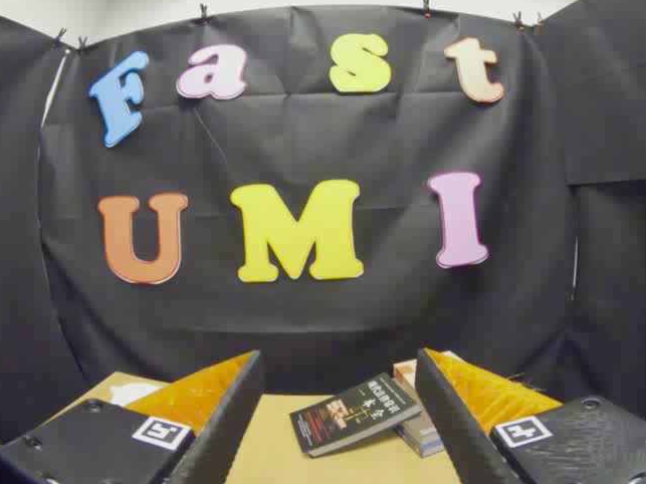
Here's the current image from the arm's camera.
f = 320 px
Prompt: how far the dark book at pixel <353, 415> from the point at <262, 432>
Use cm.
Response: 23.7

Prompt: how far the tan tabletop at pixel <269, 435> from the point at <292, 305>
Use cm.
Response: 42.4

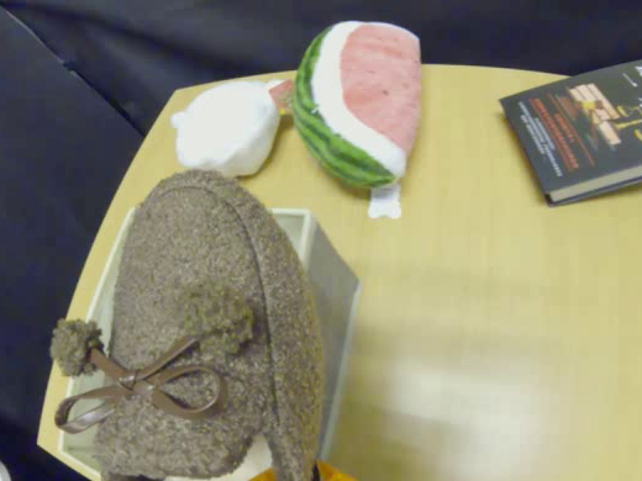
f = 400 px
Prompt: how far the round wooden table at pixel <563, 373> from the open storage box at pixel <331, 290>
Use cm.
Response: 24.8

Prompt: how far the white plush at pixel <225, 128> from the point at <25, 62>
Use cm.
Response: 66.9

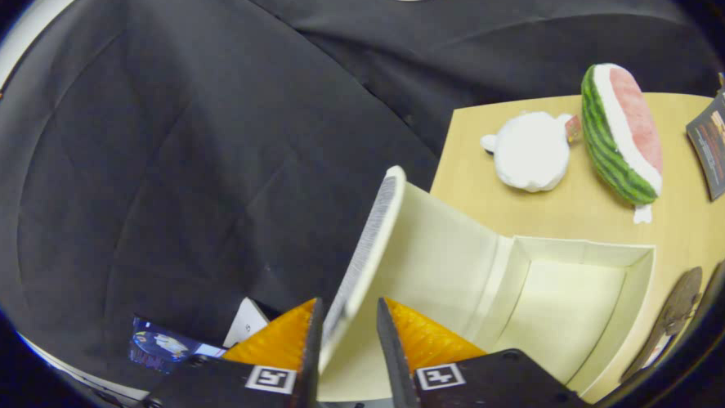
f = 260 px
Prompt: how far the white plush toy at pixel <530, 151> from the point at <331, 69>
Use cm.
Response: 64.5

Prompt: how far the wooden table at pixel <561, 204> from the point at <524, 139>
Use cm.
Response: 15.8

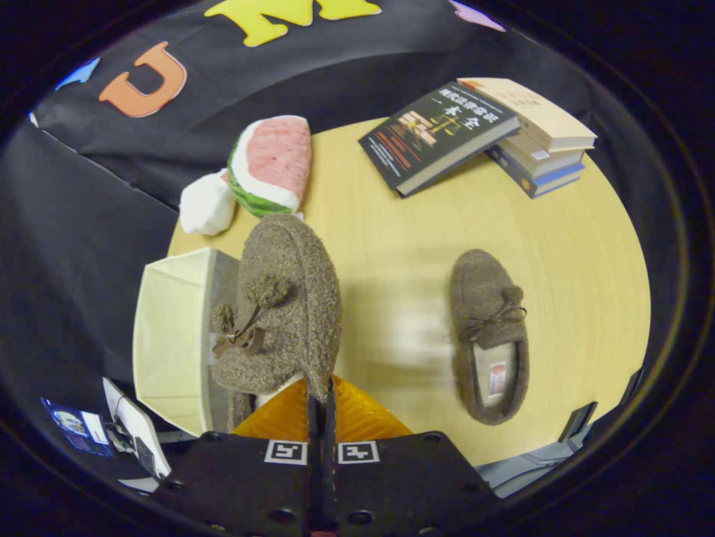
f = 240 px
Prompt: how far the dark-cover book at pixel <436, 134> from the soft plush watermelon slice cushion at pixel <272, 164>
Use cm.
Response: 27.9

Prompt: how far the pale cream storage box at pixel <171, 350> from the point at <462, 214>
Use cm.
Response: 54.9

